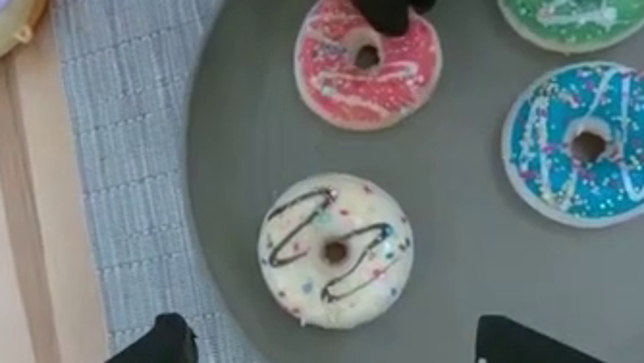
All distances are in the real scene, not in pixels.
Straight-line distance, the point at (353,72) to the point at (348,14): 2 centimetres.
Between the point at (558,195) and the point at (99,259), the one that comes first in depth is the point at (558,195).
Looking at the point at (353,72) and the point at (53,22), the camera sits closer to the point at (353,72).
The depth at the point at (338,141) is 22 centimetres.
From the viewpoint of this photo, the point at (348,14) is 21 centimetres away.
